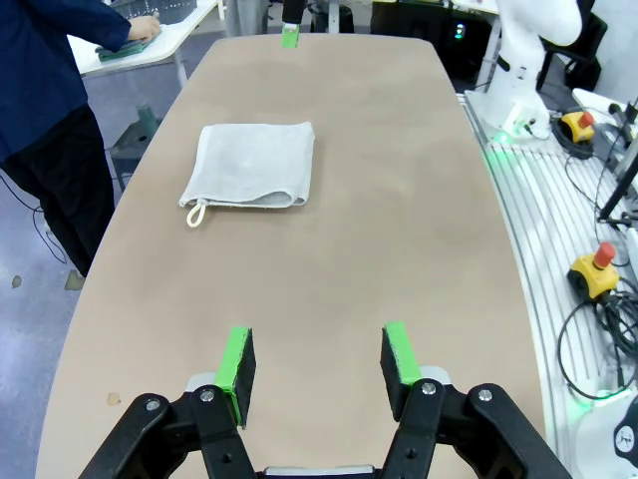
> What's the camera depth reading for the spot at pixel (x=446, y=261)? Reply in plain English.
Approximately 450 mm.
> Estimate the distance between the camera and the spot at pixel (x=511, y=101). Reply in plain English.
Approximately 755 mm.
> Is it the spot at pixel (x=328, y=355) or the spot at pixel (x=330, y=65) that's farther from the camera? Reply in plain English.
Looks like the spot at pixel (x=330, y=65).
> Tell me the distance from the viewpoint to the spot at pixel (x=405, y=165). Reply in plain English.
Approximately 555 mm.
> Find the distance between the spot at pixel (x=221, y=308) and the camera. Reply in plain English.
The camera is 417 mm from the spot at pixel (x=221, y=308).
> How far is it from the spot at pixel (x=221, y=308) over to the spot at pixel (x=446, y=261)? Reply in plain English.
Straight line: 288 mm.
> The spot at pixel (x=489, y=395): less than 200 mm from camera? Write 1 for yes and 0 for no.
1
